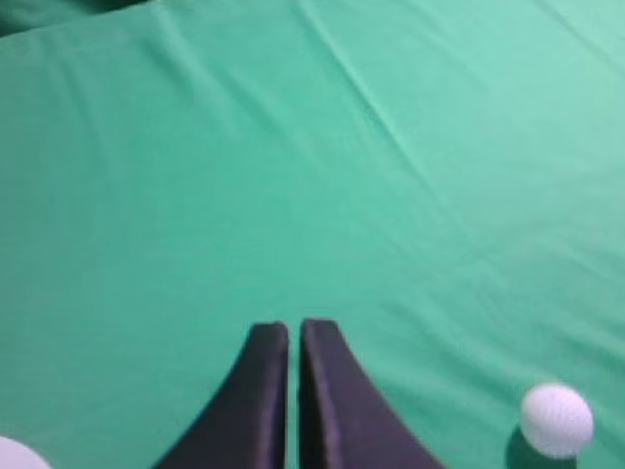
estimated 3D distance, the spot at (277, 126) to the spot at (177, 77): 10 cm.
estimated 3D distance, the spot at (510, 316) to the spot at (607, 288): 8 cm.
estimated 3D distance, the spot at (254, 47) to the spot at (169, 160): 15 cm.
